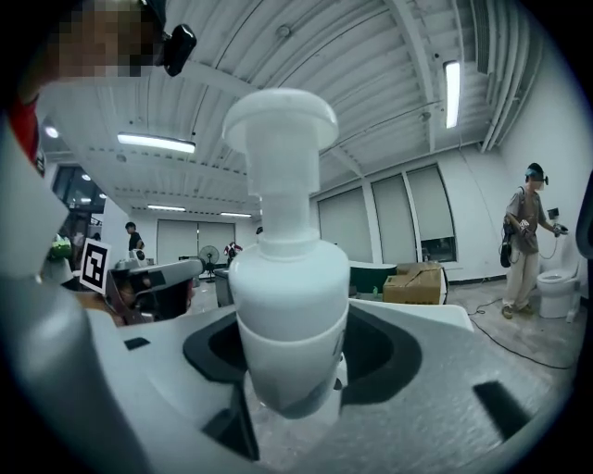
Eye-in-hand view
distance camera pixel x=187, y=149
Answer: Somewhere near 158.1 centimetres.
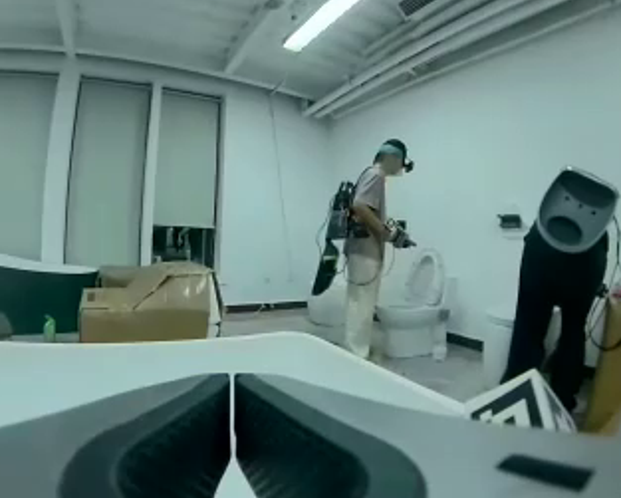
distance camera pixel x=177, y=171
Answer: Somewhere near 294.9 centimetres.
